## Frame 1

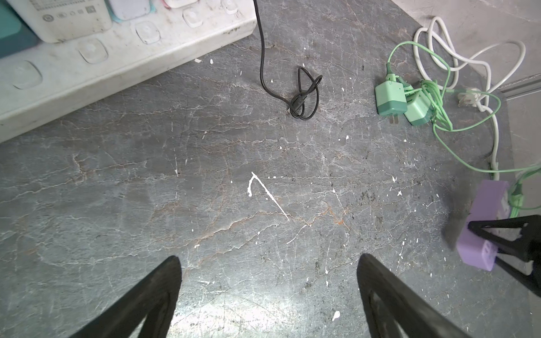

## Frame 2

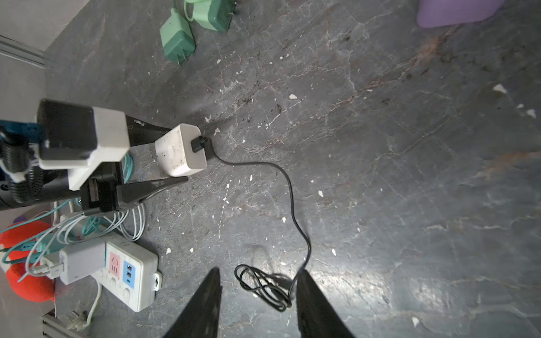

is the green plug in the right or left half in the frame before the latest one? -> right
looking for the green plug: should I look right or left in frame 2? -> left
